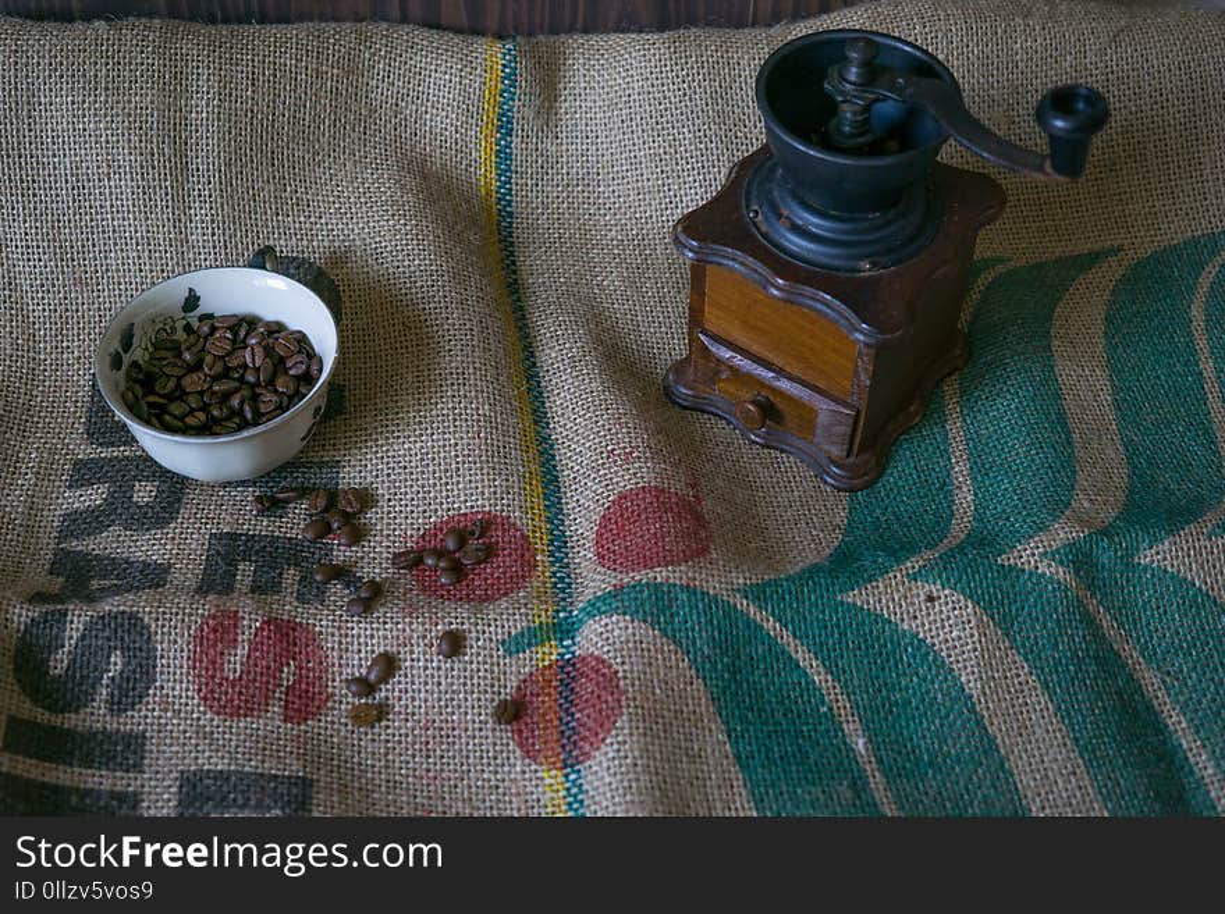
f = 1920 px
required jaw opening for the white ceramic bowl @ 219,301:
10 cm
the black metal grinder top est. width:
9 cm
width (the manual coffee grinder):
11 cm
